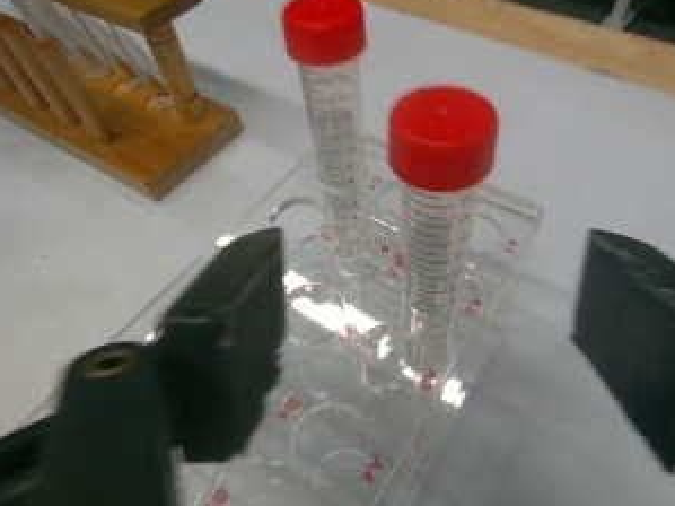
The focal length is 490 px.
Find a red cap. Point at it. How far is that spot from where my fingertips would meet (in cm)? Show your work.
Where the fingertips would meet: pixel (421, 274), depth ≈ 11.2 cm
Red cap: pixel (445, 125), depth ≈ 8.8 cm
Ahead = object depth − fingertip depth = 8.8 − 11.2 = -2.4 cm
Right of the fingertips ≈ 0.2 cm
Down from the fingertips ≈ -2.8 cm
Total distance = √(ahead² + right² + down²) = √((-2.4)² + 0.2² + (-2.8)²) = 3.7 cm
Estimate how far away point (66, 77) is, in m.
0.230
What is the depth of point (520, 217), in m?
0.238
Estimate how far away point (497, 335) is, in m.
0.200
